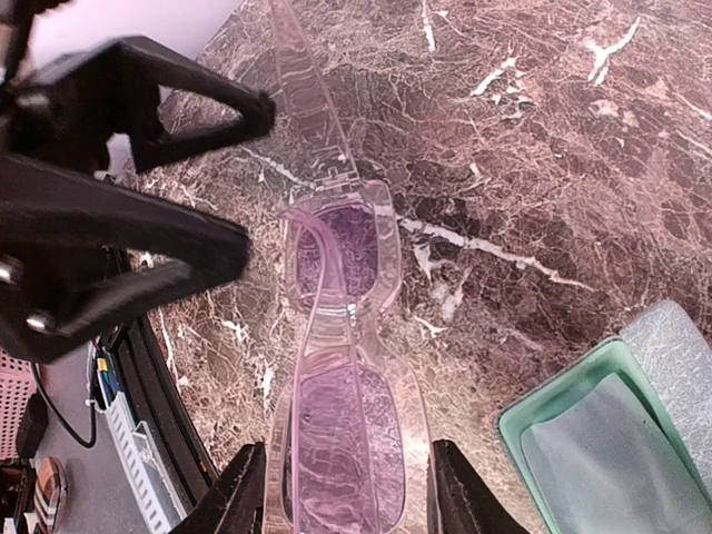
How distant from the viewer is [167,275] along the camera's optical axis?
0.10 metres

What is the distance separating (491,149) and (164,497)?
0.35 meters

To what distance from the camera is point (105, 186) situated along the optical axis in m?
0.08

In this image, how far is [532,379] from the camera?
15.1cm

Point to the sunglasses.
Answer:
[335,250]

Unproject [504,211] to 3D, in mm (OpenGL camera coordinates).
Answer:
(79, 28, -177)

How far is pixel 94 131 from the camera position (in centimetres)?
12.4

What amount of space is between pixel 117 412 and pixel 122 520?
0.12 m

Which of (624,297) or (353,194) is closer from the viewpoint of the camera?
(624,297)

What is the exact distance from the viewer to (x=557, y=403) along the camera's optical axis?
0.13 metres

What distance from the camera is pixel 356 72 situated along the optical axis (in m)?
0.26

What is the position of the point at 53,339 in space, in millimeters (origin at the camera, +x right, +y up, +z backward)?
(-88, -22, -90)

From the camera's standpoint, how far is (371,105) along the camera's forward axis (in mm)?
244

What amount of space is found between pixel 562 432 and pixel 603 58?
19.9 centimetres

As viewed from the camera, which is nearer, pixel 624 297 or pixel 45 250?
pixel 45 250

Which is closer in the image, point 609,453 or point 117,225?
point 117,225

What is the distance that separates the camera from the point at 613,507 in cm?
10.8

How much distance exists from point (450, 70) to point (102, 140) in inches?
7.99
